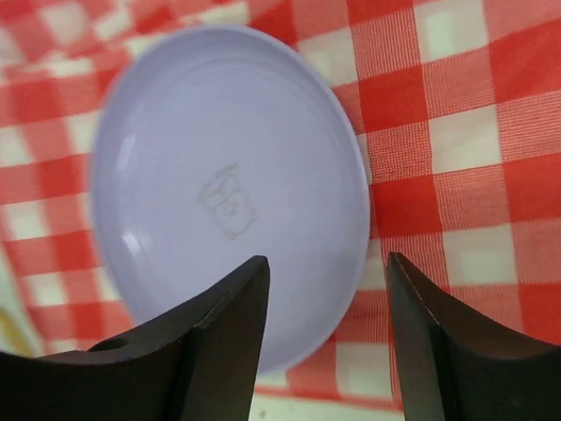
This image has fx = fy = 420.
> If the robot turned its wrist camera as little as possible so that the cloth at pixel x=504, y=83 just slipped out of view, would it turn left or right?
Left.
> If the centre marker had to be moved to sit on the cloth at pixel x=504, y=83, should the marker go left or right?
Right.
